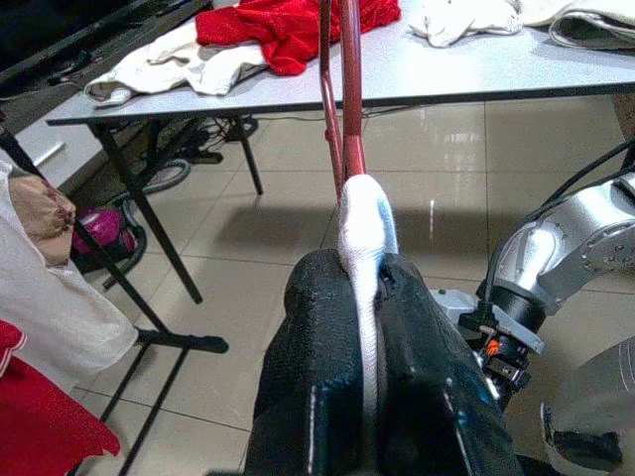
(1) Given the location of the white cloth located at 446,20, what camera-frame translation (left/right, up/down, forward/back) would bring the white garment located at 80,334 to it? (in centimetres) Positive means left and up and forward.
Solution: -75.8, 61.8, -12.1
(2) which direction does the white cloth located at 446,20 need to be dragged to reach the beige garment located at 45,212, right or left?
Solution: left
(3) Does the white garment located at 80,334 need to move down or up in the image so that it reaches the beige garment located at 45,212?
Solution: up
